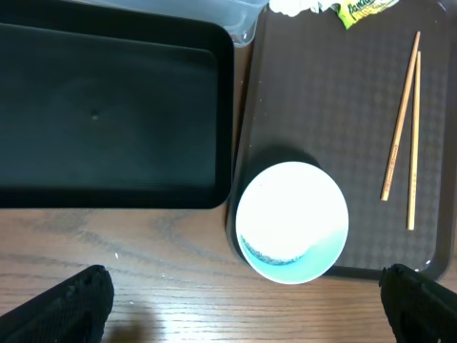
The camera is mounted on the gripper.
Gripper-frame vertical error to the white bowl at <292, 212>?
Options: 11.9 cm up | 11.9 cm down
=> 11.9 cm down
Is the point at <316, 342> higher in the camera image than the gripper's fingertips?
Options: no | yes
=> no
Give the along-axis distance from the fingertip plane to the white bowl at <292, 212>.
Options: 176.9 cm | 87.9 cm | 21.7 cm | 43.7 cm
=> 21.7 cm
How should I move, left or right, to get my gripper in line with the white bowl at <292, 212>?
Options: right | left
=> right
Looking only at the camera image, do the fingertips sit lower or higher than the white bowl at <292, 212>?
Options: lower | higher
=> lower
